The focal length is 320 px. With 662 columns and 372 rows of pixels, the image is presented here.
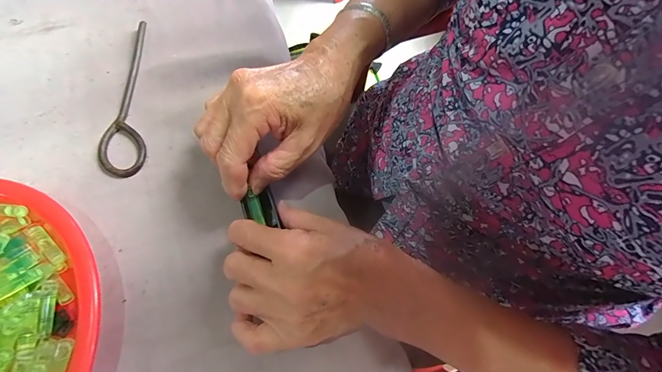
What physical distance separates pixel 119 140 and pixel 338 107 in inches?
8.71

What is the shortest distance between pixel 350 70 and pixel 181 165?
0.173 m

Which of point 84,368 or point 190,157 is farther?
point 190,157

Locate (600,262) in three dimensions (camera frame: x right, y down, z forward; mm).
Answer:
(165, 47, 198)

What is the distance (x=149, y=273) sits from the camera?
26.1 centimetres

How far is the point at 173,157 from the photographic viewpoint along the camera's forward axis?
29.6 centimetres

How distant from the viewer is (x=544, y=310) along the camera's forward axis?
0.283 m

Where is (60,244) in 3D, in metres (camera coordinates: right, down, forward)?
(-0.215, 0.047, 0.257)

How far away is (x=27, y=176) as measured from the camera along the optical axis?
0.291 meters

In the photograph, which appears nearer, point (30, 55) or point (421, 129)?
point (421, 129)

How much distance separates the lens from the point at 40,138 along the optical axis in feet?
1.012

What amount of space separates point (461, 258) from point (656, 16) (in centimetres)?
21.2

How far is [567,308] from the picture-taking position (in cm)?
28.1

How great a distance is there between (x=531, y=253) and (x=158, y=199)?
313 mm

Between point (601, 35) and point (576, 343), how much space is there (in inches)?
7.03

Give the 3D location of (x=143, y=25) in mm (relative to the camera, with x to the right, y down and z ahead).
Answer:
(-202, -173, 348)

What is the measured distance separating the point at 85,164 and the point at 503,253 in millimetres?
378

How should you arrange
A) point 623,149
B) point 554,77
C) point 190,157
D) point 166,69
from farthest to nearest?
point 166,69 → point 190,157 → point 554,77 → point 623,149

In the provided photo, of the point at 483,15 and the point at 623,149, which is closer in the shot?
the point at 623,149

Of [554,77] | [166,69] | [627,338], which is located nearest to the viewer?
[554,77]

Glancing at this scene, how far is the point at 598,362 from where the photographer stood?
193mm

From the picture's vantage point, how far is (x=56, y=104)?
12.69 inches

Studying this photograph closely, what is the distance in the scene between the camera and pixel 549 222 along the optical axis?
21.5 centimetres
